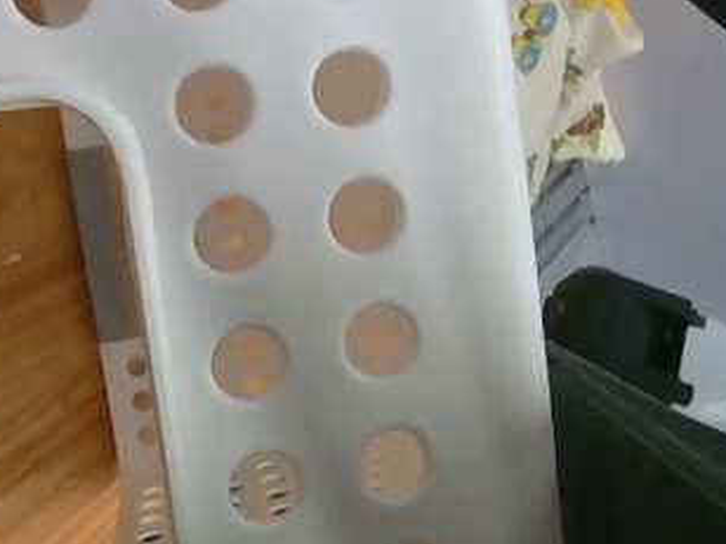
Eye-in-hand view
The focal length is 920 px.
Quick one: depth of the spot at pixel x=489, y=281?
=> 10.6 cm.
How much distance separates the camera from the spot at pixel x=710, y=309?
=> 83.1 cm.
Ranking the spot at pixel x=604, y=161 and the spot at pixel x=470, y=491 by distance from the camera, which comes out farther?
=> The spot at pixel x=604, y=161.
